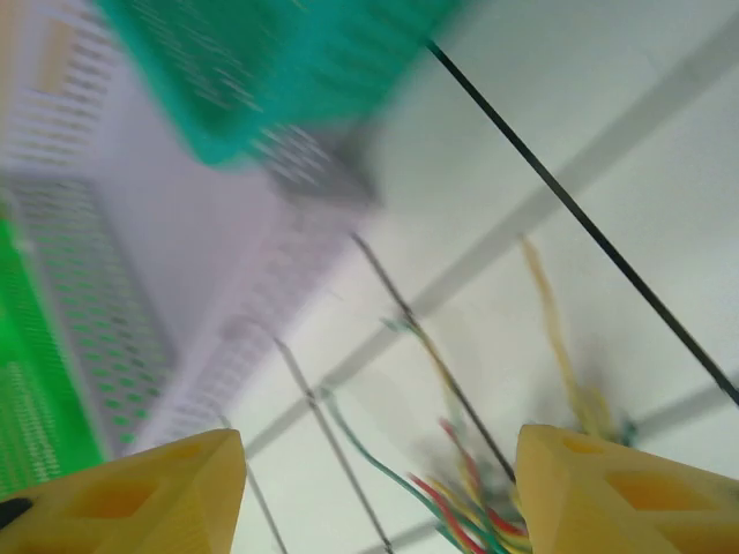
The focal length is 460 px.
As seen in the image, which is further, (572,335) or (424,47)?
(424,47)

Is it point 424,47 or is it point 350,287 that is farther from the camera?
point 350,287

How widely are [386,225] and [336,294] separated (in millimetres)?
56

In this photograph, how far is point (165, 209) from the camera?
1.295 feet

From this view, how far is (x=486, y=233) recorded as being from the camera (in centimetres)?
22.1

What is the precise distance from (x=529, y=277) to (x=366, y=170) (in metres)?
0.111

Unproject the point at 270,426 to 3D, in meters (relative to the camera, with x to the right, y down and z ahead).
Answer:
(-0.071, 0.105, 0.330)

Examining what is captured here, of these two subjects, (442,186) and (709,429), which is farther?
(442,186)

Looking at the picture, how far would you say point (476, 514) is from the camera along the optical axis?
226 millimetres

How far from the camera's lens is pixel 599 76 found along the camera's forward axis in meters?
0.186

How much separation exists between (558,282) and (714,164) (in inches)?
2.78

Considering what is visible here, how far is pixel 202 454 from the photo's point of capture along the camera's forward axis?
0.077 metres

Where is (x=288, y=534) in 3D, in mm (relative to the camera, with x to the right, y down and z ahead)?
(-59, 183, 327)

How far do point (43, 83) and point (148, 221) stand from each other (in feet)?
0.475

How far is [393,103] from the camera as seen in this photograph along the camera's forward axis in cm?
24.8

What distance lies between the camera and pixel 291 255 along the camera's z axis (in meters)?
0.230

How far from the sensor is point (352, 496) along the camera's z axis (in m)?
0.286
